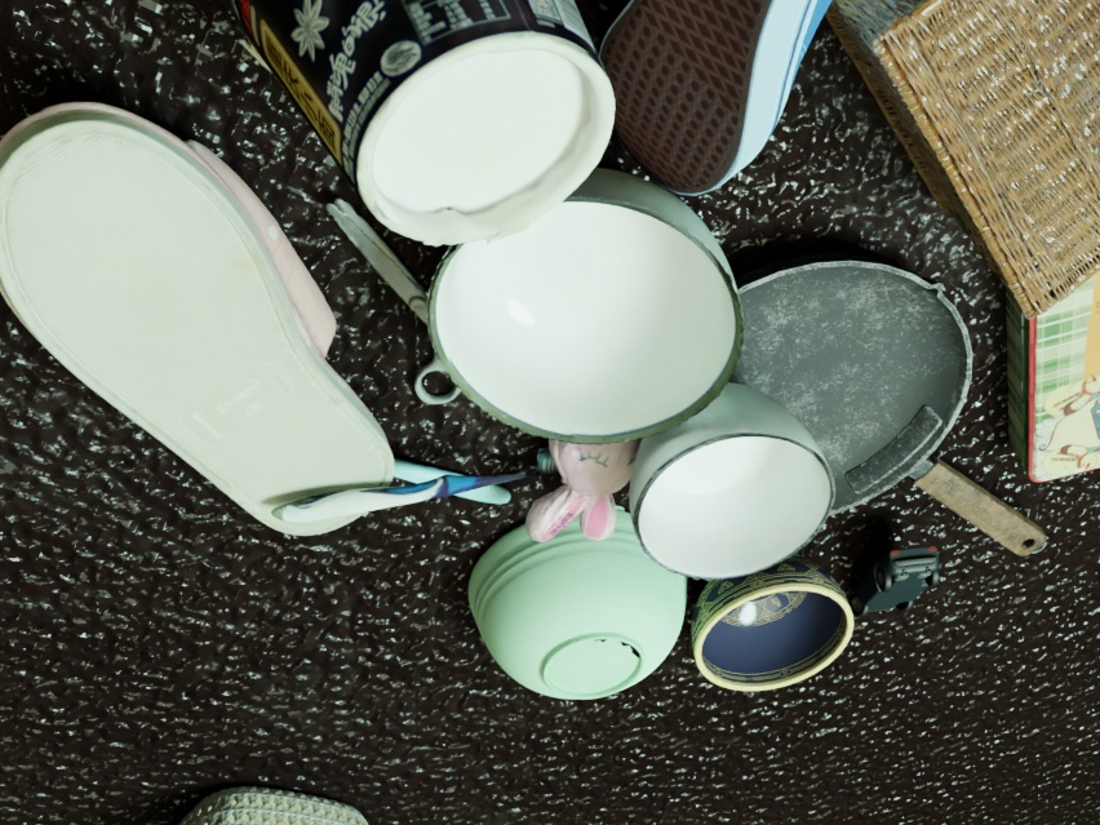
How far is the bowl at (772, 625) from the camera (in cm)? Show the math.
Opposite edges: (690, 625), (854, 625)
Physical span: about 11.5 cm
Span in pixels = 854 - 690 = 164 px
Focal length: about 1180 px
Distance from the camera = focal length * physical span / span in pixels = 1180 * 11.5 / 164 = 82.7 cm
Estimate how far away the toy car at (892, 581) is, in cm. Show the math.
Opposite edges: (856, 590), (938, 576)
Physical span: about 6.0 cm
Span in pixels = sqrt((938 - 856)^2 + (590 - 576)^2) = 83 px
Distance from the camera = focal length * physical span / span in pixels = 1180 * 6.0 / 83 = 85.3 cm
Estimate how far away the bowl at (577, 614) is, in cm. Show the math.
Opposite edges: (468, 603), (686, 603)
Physical span: about 14.5 cm
Span in pixels = 686 - 468 = 218 px
Distance from the camera = focal length * physical span / span in pixels = 1180 * 14.5 / 218 = 78.5 cm
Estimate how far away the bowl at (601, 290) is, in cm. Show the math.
Opposite edges: (429, 306), (739, 306)
Physical span: about 15.7 cm
Span in pixels = 739 - 429 = 310 px
Distance from the camera = focal length * physical span / span in pixels = 1180 * 15.7 / 310 = 59.8 cm
